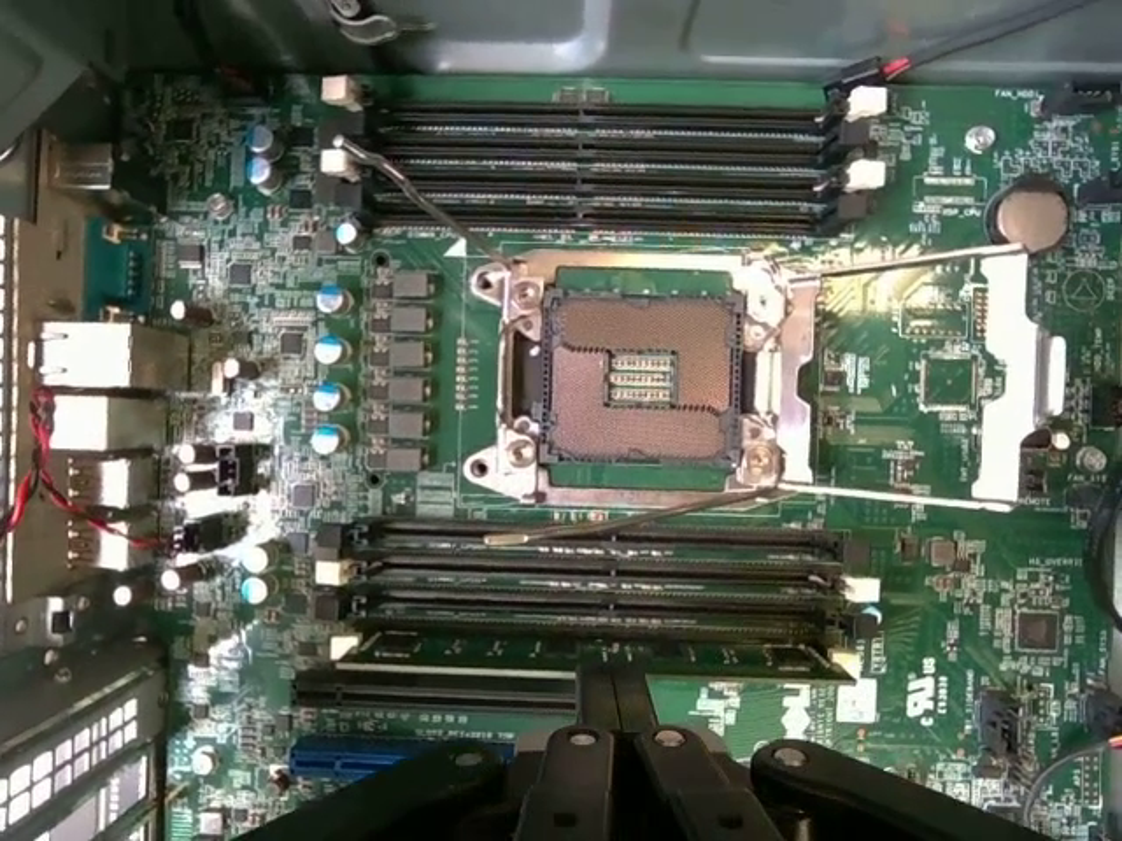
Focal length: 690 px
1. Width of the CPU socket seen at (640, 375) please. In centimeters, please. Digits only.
5.8
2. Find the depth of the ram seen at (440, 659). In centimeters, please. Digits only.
18.3
